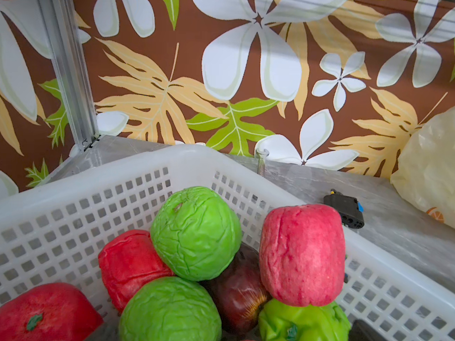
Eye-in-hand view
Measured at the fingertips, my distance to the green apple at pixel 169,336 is 2.7 in.
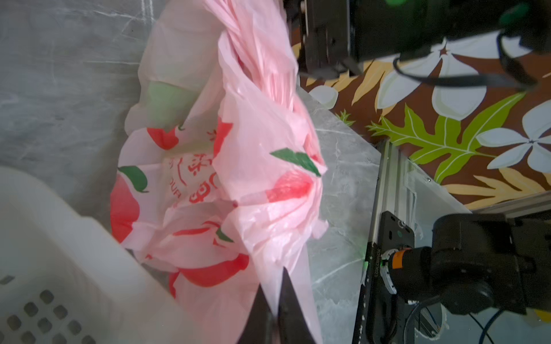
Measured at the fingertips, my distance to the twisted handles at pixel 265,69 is 4.4 in.
